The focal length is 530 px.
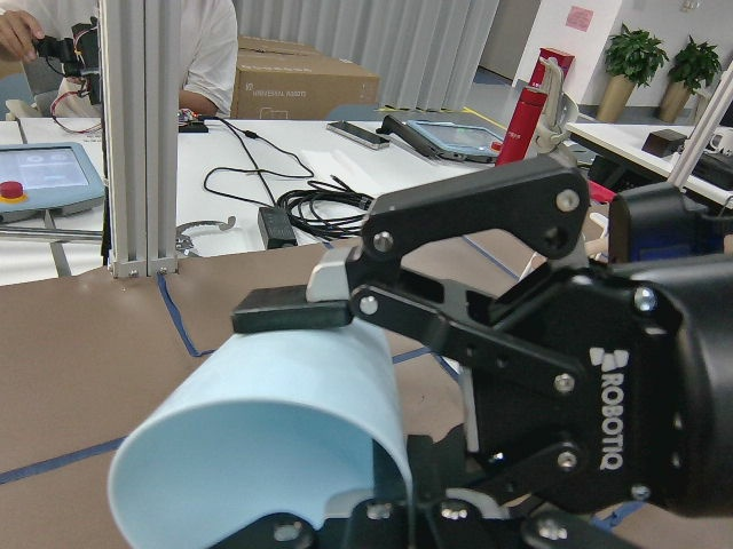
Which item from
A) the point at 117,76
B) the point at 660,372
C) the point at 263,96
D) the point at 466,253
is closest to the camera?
the point at 660,372

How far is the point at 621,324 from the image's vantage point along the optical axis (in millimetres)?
142

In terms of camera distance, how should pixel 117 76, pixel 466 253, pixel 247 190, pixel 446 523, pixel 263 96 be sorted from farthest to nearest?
pixel 263 96
pixel 247 190
pixel 466 253
pixel 117 76
pixel 446 523

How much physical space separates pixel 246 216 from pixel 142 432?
0.80 meters

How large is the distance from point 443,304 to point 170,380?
0.40 m

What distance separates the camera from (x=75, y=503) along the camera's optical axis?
372mm

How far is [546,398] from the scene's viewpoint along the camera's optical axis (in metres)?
0.15

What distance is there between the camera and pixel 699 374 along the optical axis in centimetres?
12.7

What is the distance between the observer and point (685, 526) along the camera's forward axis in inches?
18.63

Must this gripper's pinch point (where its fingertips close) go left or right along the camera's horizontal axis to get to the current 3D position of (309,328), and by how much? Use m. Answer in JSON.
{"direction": "left", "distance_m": 0.030}

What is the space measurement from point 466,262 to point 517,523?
0.69m

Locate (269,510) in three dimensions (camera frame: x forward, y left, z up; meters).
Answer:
(0.169, 0.032, -0.074)

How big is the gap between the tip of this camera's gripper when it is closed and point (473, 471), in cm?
1.9

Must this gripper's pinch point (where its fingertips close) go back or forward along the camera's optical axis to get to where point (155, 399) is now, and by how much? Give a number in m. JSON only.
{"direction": "forward", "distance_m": 0.301}

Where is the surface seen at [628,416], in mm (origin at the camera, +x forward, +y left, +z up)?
(148, -72, -39)

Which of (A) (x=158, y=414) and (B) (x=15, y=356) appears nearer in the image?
(A) (x=158, y=414)

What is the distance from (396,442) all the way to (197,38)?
1563 mm

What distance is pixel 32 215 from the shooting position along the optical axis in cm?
76.0

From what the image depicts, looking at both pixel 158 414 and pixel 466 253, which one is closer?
pixel 158 414

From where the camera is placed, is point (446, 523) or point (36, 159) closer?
point (446, 523)

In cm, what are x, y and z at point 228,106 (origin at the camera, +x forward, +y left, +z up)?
(160.1, 42.4, 51.2)

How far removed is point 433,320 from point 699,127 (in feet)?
4.13

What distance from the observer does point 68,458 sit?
400 mm

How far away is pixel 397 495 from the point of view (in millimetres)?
122

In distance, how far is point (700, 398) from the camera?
12.7 cm

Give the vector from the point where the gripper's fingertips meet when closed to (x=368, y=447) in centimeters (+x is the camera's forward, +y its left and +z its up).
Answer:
(1.3, 1.3, 0.2)

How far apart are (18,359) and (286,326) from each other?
1.389ft
